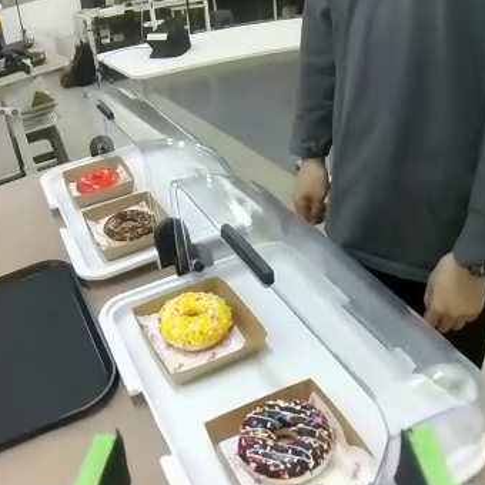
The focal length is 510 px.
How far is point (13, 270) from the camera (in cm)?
81.5
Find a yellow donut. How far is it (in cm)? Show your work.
Pixel: (194, 320)
Edges: (160, 321), (231, 321)
Span in pixels = 231 - 160 = 71 px
True span ≈ 8.9 cm
Depth = focal length * true span / span in pixels = 510 * 8.9 / 71 = 63.9 cm
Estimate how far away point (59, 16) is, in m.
4.736
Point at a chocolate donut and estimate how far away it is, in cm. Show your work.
Pixel: (287, 441)
Edges: (238, 441), (334, 441)
Span in pixels = 334 - 238 = 96 px
True span ≈ 9.2 cm
Depth = focal length * true span / span in pixels = 510 * 9.2 / 96 = 48.9 cm
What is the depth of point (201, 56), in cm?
190.3
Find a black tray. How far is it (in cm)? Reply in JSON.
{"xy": [17, 357], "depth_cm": 65.1}
